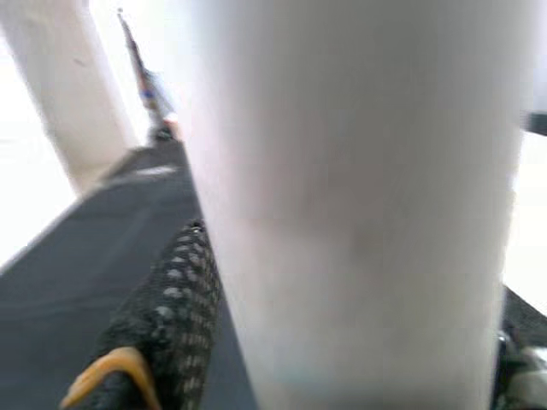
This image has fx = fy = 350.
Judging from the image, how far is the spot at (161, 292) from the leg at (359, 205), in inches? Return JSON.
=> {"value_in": 1.5}
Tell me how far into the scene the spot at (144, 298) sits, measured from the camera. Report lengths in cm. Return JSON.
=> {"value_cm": 6.2}
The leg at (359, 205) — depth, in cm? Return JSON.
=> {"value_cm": 5.5}
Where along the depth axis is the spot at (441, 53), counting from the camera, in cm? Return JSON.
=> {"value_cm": 4.7}
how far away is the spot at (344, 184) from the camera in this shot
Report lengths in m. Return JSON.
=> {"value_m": 0.055}
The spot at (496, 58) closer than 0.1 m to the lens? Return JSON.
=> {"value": true}
